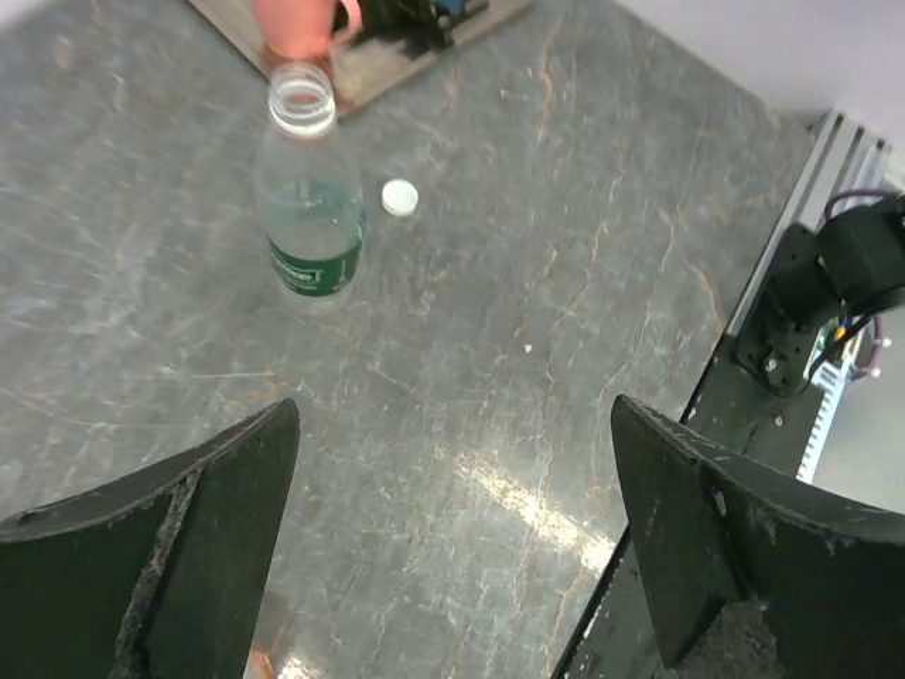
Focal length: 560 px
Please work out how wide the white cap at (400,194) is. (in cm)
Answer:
3.3 cm
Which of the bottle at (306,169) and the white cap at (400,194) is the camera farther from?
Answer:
the white cap
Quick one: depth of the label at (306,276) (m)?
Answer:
0.379 m
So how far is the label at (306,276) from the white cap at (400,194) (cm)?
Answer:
16.9 cm
